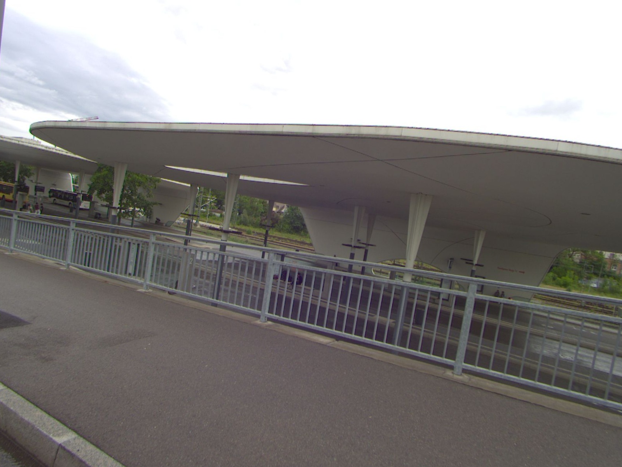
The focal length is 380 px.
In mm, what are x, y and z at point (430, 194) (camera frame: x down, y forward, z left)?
(-1340, 14100, -4299)

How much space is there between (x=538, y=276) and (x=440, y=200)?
30190mm

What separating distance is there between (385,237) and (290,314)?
89.2 feet

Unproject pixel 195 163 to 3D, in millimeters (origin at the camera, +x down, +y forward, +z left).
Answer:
(-2993, 16909, 5118)

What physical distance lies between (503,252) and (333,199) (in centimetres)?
2365

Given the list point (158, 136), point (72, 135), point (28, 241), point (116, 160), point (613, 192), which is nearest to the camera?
point (28, 241)

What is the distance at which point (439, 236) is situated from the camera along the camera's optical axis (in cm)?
4374

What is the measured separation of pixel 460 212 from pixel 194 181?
71.7 feet

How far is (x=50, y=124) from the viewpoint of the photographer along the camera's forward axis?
17953mm

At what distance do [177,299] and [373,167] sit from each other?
1283cm

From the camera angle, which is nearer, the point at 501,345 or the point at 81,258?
the point at 81,258

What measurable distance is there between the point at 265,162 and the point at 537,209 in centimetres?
950

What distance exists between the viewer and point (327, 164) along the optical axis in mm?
12597

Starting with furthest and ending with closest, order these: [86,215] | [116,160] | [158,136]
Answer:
1. [86,215]
2. [116,160]
3. [158,136]

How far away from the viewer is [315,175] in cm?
1404

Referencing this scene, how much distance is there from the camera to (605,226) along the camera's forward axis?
596 inches

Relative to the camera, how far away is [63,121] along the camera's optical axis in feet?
58.1

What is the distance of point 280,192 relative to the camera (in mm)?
29245

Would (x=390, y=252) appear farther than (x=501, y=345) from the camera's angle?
Yes

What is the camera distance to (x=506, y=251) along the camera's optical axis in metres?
40.5

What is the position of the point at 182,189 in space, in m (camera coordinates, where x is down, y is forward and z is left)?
(-6.63, 59.49, 20.17)

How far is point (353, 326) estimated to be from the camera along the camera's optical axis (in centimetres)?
2162

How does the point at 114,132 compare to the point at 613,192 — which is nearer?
the point at 613,192
